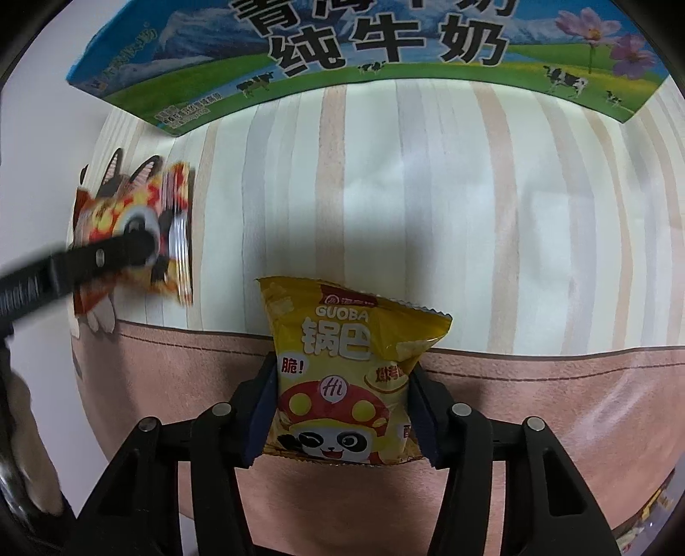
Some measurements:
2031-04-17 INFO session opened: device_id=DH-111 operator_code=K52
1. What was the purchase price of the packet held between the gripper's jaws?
The price of the packet cannot be determined from the photograph.
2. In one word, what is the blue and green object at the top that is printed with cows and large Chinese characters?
Box
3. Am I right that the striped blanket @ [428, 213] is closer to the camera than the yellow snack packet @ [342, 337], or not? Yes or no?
no
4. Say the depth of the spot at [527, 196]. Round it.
The image puts the spot at [527, 196] at a depth of 4 inches.
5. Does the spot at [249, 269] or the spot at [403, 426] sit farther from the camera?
Comparing the spot at [403, 426] and the spot at [249, 269], the more distant object is the spot at [249, 269].
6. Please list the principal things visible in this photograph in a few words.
Two snack packets, a milk carton box, striped fabric and gripper jaws.
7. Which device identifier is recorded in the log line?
The device identifier recorded in the log line is DH-111.
